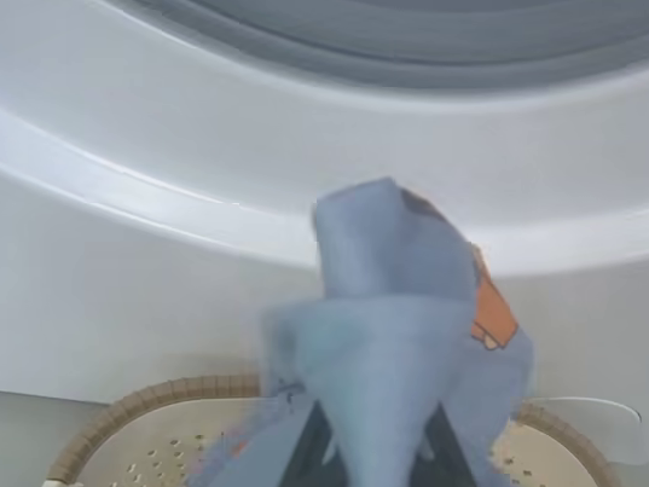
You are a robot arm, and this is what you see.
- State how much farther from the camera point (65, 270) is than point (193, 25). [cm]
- Approx. 8.9 centimetres.
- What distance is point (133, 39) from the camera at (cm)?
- Approx. 19.4 centimetres.
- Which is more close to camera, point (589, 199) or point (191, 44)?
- Point (191, 44).
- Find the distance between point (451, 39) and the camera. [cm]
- Approx. 18.1 centimetres.
